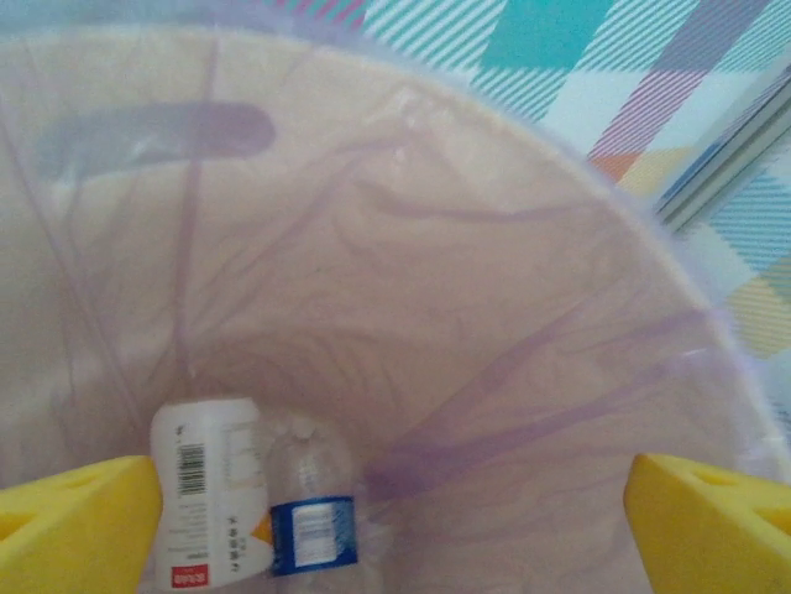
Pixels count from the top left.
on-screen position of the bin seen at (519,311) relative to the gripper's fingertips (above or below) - Above.
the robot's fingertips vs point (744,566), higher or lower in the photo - Higher.
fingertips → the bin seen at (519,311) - 126 mm.
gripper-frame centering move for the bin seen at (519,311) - 54 mm to the right, then 21 mm down.
